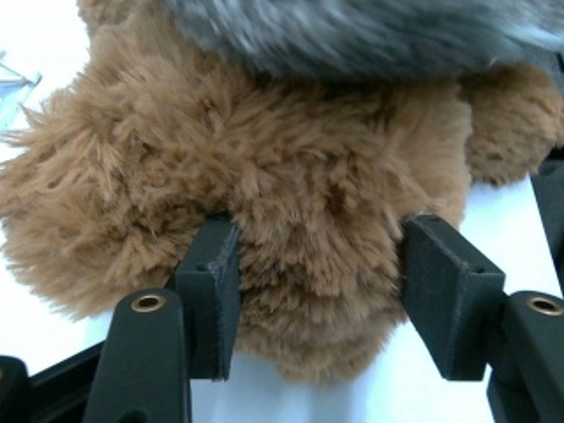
Locate the teddy bear with one point.
284,177
